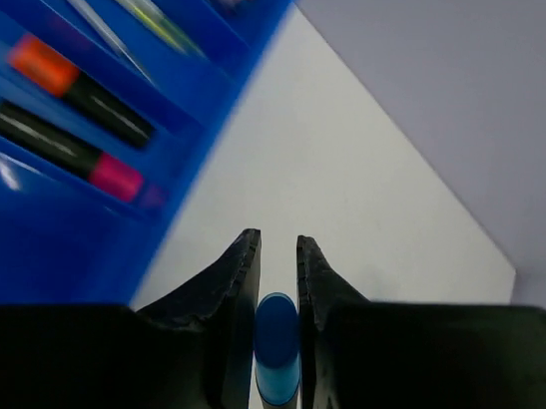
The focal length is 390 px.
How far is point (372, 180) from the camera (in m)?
0.54
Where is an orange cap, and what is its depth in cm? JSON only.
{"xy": [33, 59], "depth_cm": 26.5}
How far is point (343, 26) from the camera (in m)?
0.44
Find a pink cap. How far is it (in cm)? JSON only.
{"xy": [113, 177], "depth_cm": 29.5}
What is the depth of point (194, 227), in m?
0.36
